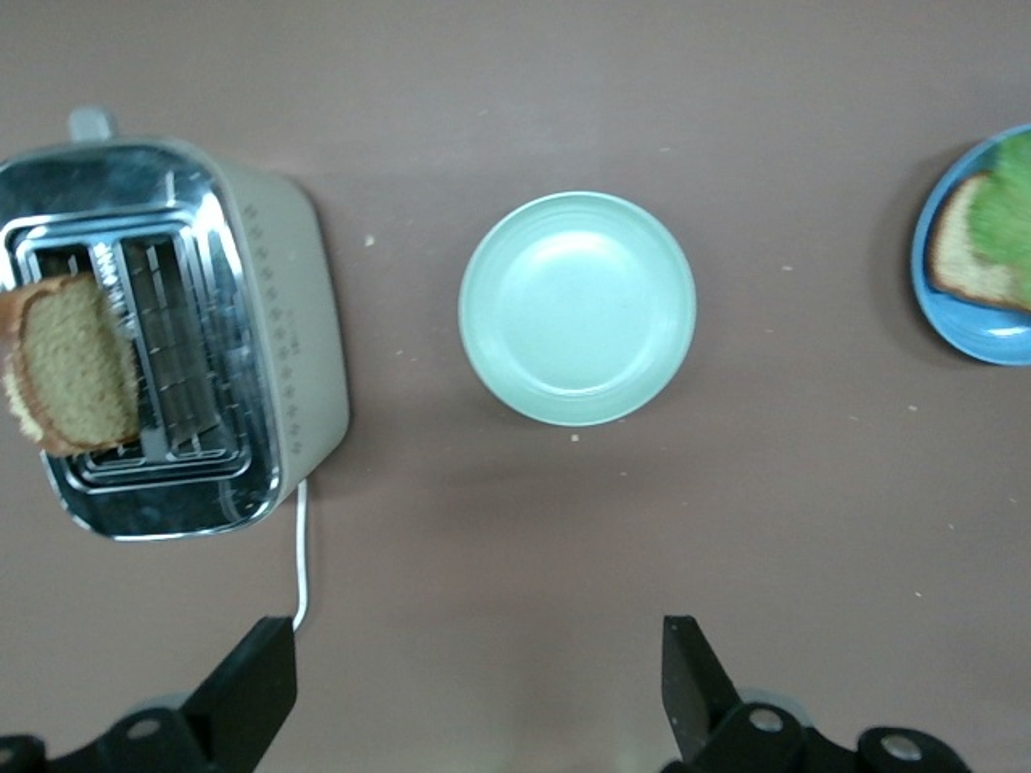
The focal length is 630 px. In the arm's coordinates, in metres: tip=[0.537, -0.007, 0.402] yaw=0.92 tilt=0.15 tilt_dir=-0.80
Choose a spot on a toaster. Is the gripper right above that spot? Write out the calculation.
Toaster: at (202, 245)
Spot straight below the gripper: (520, 355)
Gap right in the image ≈ -0.183 m
Gap up in the image ≈ 0.101 m
Image right, in the arm's axes = (cos(yaw), sin(yaw)) = (cos(0.92), sin(0.92)) = (0.606, 0.796)
Image up, in the arm's axes = (-sin(yaw), cos(yaw)) = (-0.796, 0.606)
Move = gap right × image right + gap up × image up = -0.183 × (0.606, 0.796) + 0.101 × (-0.796, 0.606) = (-0.191, -0.084) m
Target = tip + move = (0.537, -0.007) + (-0.191, -0.084) = (0.346, -0.091) m
Distance to move = √((-0.191)² + (-0.084)²) = 0.209 m
Lined up (within 0.02 m)? 0.209 ≥ 0.02, so no
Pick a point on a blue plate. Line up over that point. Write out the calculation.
Blue plate: at (577, 289)
Spot straight below the gripper: (520, 355)
Gap right in the image ≈ 0.051 m
Gap up in the image ≈ 0.058 m
Image right, in the arm's axes = (cos(yaw), sin(yaw)) = (cos(0.92), sin(0.92)) = (0.606, 0.796)
Image up, in the arm's axes = (-sin(yaw), cos(yaw)) = (-0.796, 0.606)
Move = gap right × image right + gap up × image up = 0.051 × (0.606, 0.796) + 0.058 × (-0.796, 0.606) = (-0.015, 0.076) m
Target = tip + move = (0.537, -0.007) + (-0.015, 0.076) = (0.522, 0.069) m
Distance to move = √((-0.015)² + 0.076²) = 0.077 m
Lined up already (within 0.02 m)? 0.077 ≥ 0.02, so no
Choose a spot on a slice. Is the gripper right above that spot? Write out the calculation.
Slice: at (70, 374)
Spot straight below the gripper: (520, 355)
Gap right in the image ≈ -0.260 m
Gap up in the image ≈ 0.028 m, ignoring height (the point only appears below the landing spot because of the viewpoint)
Image right, in the arm's axes = (cos(yaw), sin(yaw)) = (cos(0.92), sin(0.92)) = (0.606, 0.796)
Image up, in the arm's axes = (-sin(yaw), cos(yaw)) = (-0.796, 0.606)
Move = gap right × image right + gap up × image up = -0.260 × (0.606, 0.796) + 0.028 × (-0.796, 0.606) = (-0.180, -0.190) m
Target = tip + move = (0.537, -0.007) + (-0.180, -0.190) = (0.357, -0.197) m
Distance to move = √((-0.180)² + (-0.190)²) = 0.262 m
Lined up (within 0.02 m)? 0.262 ≥ 0.02, so no
